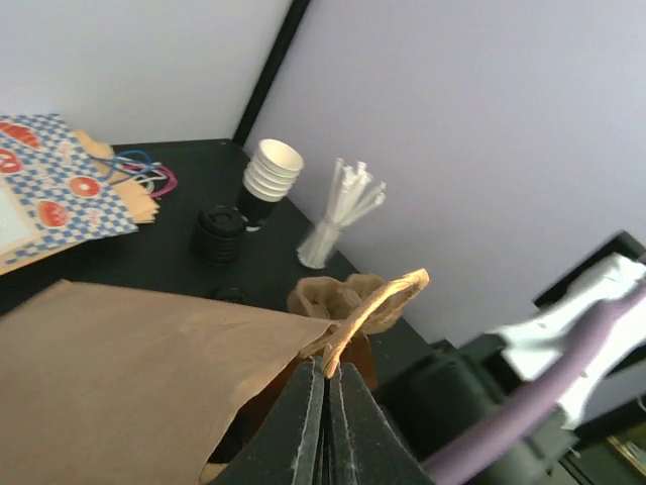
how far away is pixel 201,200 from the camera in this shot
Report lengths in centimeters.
About 80.2 centimeters.
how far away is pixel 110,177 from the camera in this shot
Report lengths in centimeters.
About 65.9 centimeters.
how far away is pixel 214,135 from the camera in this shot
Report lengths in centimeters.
About 100.6 centimeters.
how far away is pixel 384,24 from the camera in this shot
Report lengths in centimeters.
About 78.7 centimeters.
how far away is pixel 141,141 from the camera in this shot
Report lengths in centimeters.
About 85.5 centimeters.
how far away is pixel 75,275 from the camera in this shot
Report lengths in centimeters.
About 55.7 centimeters.
